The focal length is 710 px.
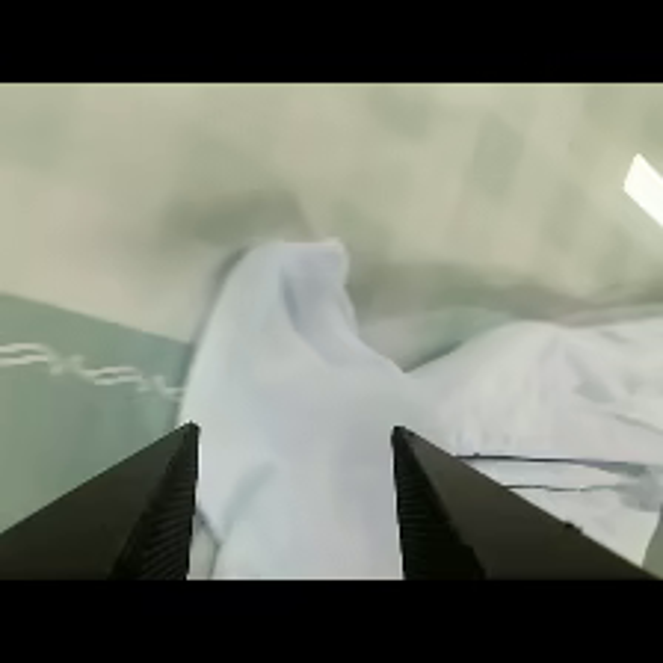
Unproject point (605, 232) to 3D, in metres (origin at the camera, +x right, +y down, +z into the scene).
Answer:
(0.195, -0.073, 0.468)

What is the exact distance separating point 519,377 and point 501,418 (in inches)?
1.11

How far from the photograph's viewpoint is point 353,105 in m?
0.307

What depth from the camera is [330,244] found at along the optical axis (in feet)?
1.035

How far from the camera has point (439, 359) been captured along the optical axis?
1.259ft

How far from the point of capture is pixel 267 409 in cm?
31.3

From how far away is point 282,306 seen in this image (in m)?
0.306

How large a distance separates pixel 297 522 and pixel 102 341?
0.139 m

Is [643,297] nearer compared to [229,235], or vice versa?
[229,235]

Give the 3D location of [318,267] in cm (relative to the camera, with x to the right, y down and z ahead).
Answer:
(0.4, -3.3, 31.4)

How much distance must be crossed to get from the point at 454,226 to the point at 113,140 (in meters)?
0.190

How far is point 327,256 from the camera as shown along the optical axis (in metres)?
0.316

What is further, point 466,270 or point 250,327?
point 466,270

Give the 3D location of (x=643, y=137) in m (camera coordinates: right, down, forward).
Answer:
(0.224, -0.137, 0.475)

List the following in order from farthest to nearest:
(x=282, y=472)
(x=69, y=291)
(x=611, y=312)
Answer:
(x=611, y=312)
(x=282, y=472)
(x=69, y=291)

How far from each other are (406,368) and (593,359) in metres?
0.193

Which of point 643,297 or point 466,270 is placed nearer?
point 466,270

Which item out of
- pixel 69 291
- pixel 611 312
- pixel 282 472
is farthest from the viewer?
pixel 611 312

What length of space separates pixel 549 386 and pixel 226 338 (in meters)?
0.256

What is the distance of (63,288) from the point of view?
24.2 cm

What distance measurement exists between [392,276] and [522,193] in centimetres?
10.9

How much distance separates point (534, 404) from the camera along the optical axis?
454 millimetres

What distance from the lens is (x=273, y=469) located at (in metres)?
0.323
